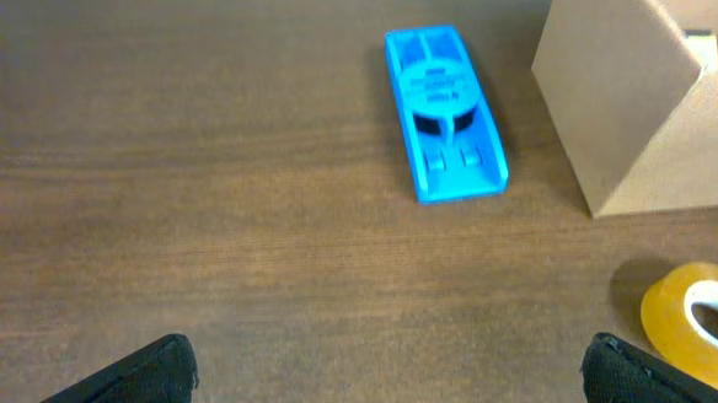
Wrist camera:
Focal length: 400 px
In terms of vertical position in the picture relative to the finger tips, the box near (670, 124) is further up.
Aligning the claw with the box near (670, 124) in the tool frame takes 11.7 centimetres right and 3.2 centimetres up.
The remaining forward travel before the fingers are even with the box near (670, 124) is 9.5 centimetres.
